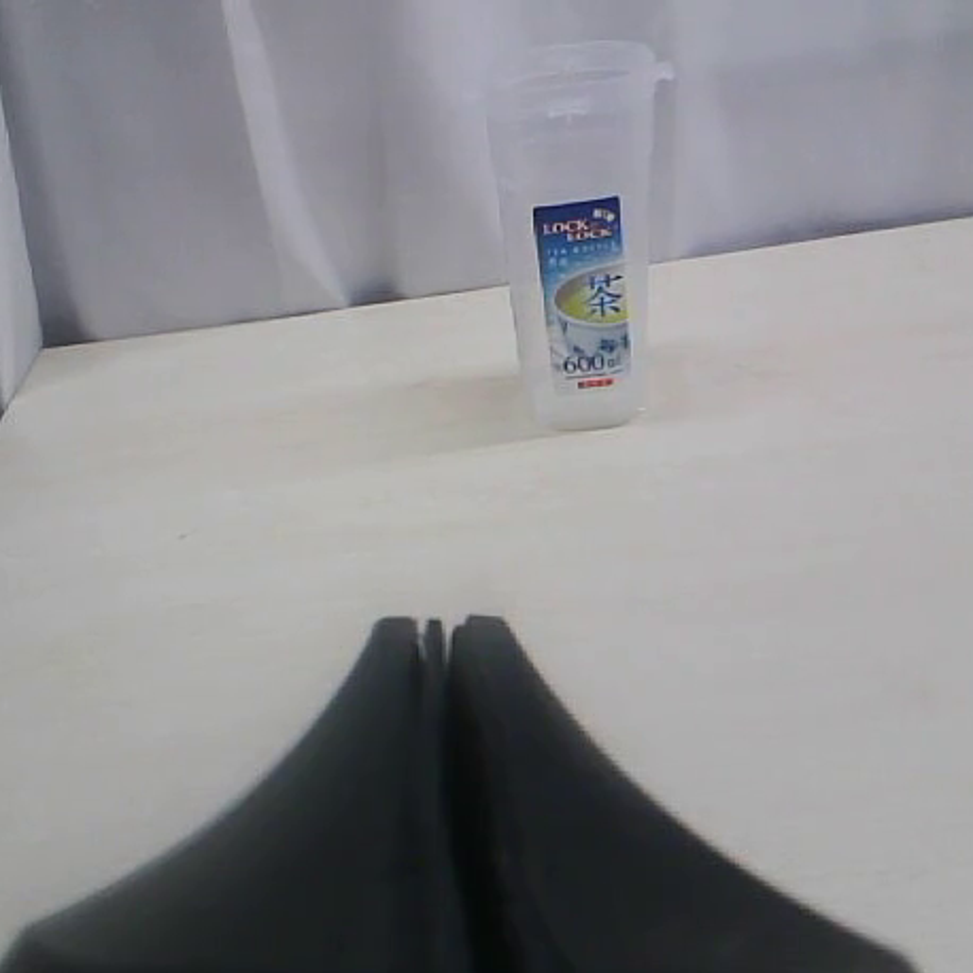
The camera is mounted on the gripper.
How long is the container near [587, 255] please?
7.2 in

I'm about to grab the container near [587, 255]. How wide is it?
2.6 in

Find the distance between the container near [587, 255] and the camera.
18.5 in

